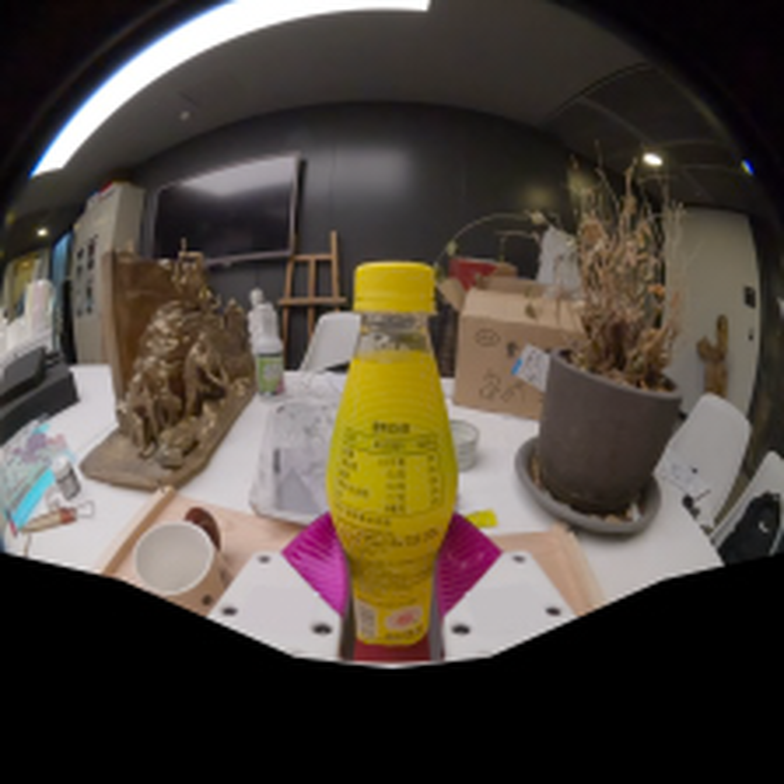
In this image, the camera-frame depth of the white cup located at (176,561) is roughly 197 mm.
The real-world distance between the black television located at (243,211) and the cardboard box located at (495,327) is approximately 2283 mm.
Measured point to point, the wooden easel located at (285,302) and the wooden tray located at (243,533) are 2154 mm apart.
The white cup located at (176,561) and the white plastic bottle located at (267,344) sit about 524 mm from each other.
